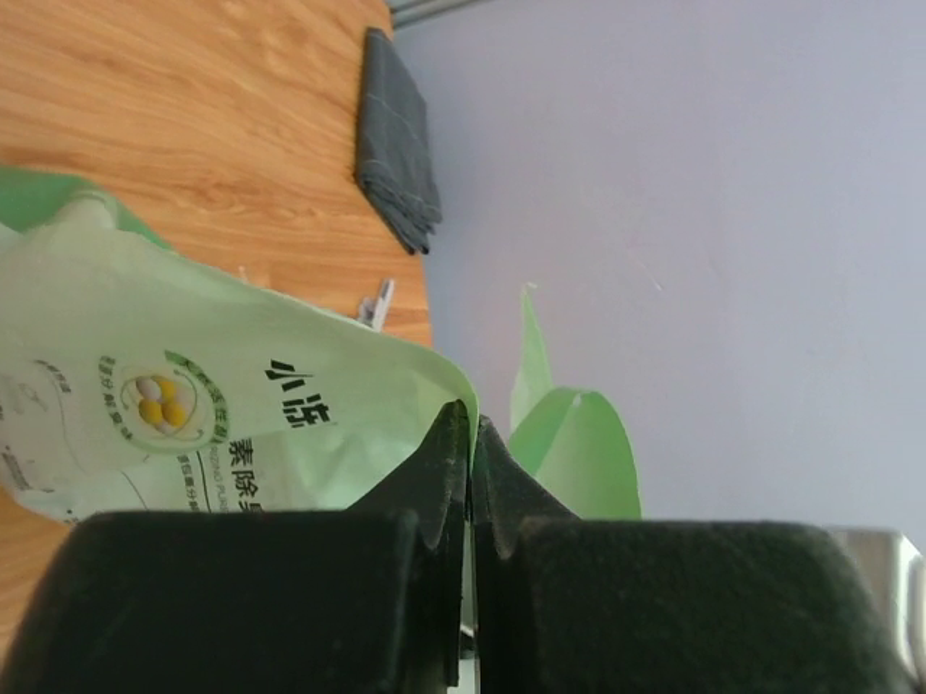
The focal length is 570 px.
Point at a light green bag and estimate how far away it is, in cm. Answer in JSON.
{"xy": [278, 404], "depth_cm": 16.2}
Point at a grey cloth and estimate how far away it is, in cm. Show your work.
Location: (397, 184)
Edges: (375, 30), (406, 249)
Size in pixels = √((406 − 375)² + (249 − 30)²) = 221 px
Real size ≈ 28.8 cm
Depth = focal length × real size / size in pixels = 570 × 28.8 / 221 = 74.3 cm
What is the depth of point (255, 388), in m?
0.161
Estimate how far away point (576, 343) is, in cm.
82.9
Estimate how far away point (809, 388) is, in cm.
73.2
